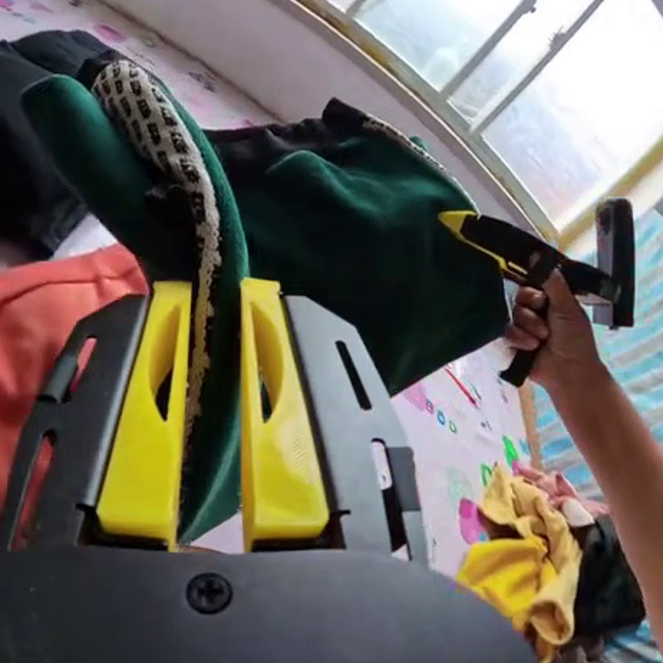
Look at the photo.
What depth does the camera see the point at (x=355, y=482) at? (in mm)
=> Maybe 75 mm.
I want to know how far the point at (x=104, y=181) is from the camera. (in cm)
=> Somewhere near 10.1 cm.
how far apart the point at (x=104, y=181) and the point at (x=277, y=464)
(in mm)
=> It's about 93 mm.
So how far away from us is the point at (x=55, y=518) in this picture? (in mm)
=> It's roughly 53 mm from the lens.
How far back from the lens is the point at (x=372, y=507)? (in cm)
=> I'd say 7.2 cm.
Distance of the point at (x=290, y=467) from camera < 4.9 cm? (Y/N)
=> N
